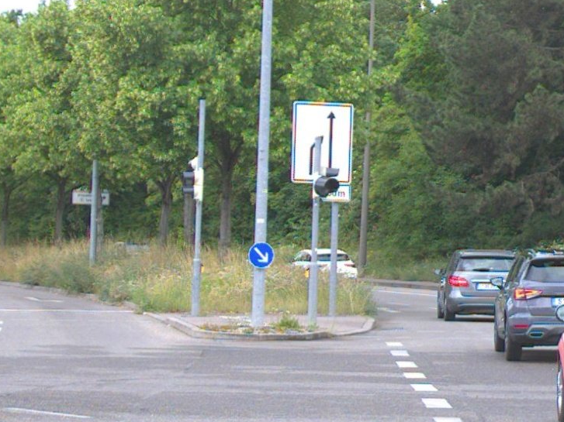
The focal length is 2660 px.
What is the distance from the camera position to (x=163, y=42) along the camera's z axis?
6141cm

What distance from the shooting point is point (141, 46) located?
2420 inches

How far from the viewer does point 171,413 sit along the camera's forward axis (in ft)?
77.5

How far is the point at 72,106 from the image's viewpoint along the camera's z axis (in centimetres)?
7832

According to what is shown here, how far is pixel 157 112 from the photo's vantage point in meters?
60.9

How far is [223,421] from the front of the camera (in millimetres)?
22734

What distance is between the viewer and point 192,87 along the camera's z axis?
6118 cm

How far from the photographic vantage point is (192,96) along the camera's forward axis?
200ft
